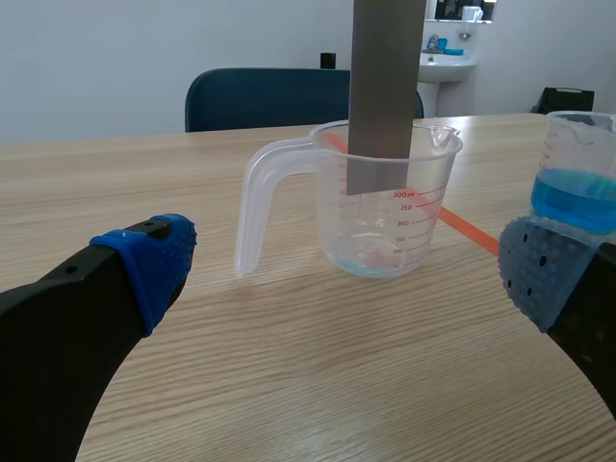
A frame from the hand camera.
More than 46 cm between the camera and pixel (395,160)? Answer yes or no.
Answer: No
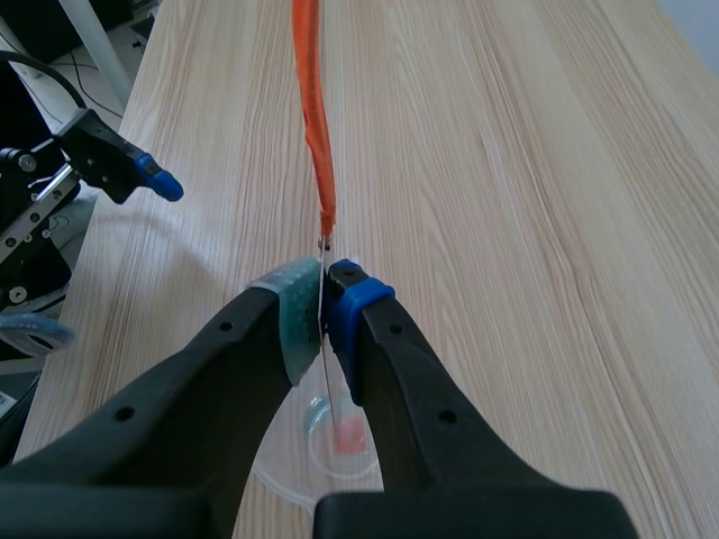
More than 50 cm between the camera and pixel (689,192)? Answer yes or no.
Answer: No
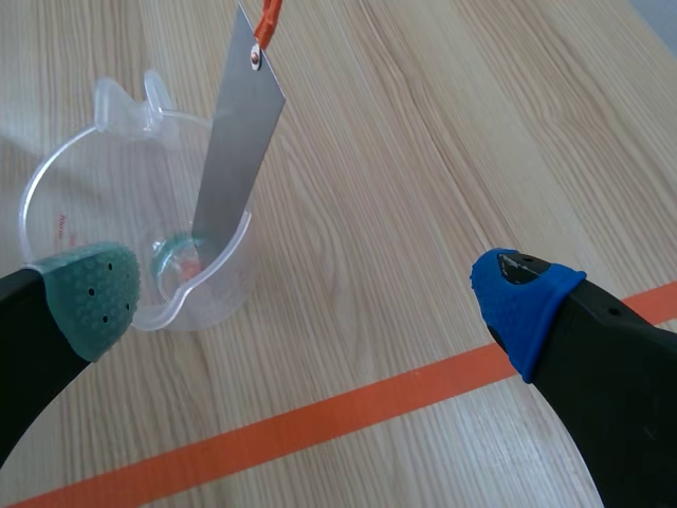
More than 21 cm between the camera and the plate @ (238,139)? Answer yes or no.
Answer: No
